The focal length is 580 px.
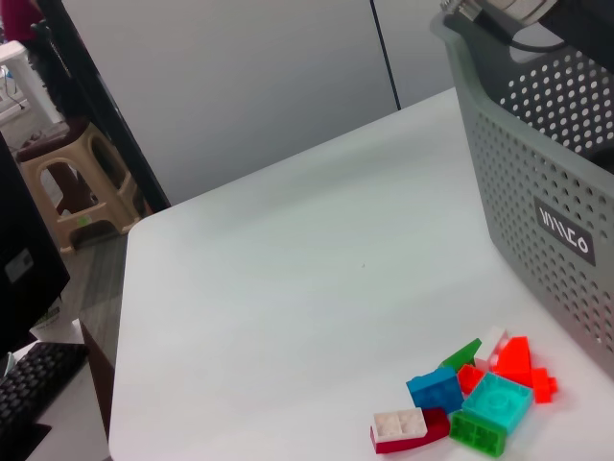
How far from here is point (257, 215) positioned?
0.680m

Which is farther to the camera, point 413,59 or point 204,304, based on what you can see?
point 413,59

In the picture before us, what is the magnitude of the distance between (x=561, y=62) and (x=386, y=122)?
32.0cm

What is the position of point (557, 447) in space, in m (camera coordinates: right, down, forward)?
(0.141, 0.123, 0.338)

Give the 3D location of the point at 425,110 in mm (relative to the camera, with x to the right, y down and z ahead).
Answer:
(145, -160, 755)

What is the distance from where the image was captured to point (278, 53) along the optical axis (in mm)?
829

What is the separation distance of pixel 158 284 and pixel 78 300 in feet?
5.838

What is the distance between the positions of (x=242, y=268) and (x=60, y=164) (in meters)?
2.284

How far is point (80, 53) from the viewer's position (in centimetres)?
103.7

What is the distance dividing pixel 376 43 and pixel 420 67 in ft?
0.260

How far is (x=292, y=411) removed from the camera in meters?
0.426

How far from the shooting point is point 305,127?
2.912 ft

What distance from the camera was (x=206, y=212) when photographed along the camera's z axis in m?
0.730

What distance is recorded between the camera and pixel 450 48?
0.374 m

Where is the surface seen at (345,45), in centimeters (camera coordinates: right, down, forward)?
(4.8, -27.3, 84.5)

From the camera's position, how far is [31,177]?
2446mm

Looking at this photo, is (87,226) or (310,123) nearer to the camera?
(310,123)

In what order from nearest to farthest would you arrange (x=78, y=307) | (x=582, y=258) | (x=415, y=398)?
1. (x=582, y=258)
2. (x=415, y=398)
3. (x=78, y=307)

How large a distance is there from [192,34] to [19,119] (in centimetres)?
265.1

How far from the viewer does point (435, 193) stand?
1.940ft

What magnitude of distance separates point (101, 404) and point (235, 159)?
403mm

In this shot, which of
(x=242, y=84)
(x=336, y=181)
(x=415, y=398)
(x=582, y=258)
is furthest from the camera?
(x=242, y=84)

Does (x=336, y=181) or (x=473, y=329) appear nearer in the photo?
(x=473, y=329)
